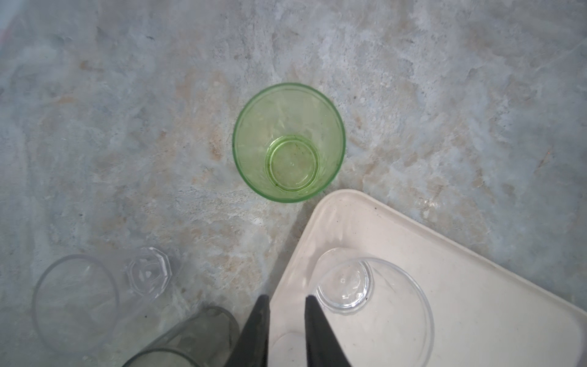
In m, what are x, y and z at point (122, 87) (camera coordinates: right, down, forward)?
(-0.186, -0.105, 0.230)

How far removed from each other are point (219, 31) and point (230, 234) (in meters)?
0.208

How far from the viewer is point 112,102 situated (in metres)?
0.230

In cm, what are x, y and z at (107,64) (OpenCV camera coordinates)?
(-20.5, -13.0, 23.3)

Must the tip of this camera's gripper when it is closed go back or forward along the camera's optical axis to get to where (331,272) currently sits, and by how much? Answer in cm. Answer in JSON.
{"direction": "forward", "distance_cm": 10.5}

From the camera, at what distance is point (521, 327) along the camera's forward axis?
0.610ft

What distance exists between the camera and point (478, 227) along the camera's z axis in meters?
0.197

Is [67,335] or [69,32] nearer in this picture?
[67,335]

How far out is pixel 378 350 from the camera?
192 mm

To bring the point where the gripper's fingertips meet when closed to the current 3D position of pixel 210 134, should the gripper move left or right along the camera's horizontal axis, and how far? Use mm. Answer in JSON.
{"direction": "left", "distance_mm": 83}

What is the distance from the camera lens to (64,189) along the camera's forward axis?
226 mm

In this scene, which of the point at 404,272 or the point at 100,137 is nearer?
the point at 404,272

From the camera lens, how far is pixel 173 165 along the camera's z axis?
0.220 metres

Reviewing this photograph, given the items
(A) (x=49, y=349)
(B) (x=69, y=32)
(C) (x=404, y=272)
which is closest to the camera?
(C) (x=404, y=272)

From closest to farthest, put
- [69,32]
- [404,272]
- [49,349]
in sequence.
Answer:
[404,272] → [49,349] → [69,32]

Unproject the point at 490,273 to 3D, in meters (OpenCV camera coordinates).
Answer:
(0.187, 0.074, 0.190)

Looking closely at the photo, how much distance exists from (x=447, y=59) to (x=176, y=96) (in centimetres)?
28.6

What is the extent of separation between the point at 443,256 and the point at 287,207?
0.154 m

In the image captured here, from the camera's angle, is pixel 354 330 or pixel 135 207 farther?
pixel 135 207

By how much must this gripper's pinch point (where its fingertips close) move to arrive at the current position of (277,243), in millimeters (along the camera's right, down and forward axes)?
(-11, 2, 114)

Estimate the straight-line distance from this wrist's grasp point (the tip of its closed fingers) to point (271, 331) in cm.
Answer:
13.1

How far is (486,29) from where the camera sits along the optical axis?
20.9 cm

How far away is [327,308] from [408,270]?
85mm

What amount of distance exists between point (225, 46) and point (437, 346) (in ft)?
1.153

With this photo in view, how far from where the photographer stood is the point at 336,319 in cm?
19.6

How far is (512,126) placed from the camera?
7.93 inches

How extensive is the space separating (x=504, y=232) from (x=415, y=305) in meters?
0.107
